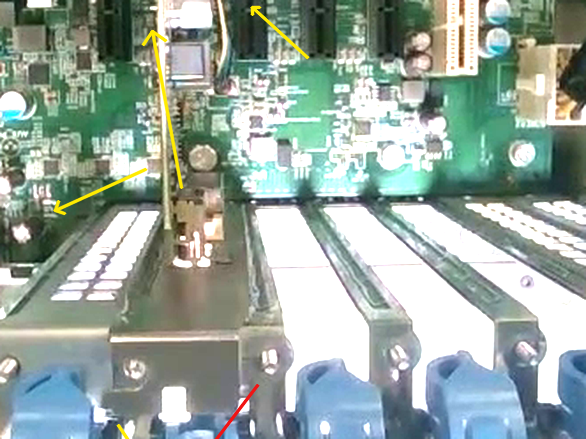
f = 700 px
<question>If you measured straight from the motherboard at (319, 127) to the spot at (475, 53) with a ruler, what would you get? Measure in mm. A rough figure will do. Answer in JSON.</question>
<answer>{"value_mm": 51}</answer>
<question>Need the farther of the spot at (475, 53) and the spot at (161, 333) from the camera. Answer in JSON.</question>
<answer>{"value": "spot at (475, 53)"}</answer>
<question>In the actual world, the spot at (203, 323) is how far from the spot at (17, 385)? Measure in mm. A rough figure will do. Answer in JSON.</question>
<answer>{"value_mm": 30}</answer>
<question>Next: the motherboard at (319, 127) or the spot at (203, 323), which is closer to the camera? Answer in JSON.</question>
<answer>{"value": "spot at (203, 323)"}</answer>
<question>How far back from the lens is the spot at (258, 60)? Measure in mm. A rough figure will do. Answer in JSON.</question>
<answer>{"value_mm": 209}</answer>
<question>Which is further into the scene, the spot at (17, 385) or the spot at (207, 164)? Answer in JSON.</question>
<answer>{"value": "spot at (207, 164)"}</answer>
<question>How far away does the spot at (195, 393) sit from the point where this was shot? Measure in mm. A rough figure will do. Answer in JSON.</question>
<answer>{"value_mm": 110}</answer>
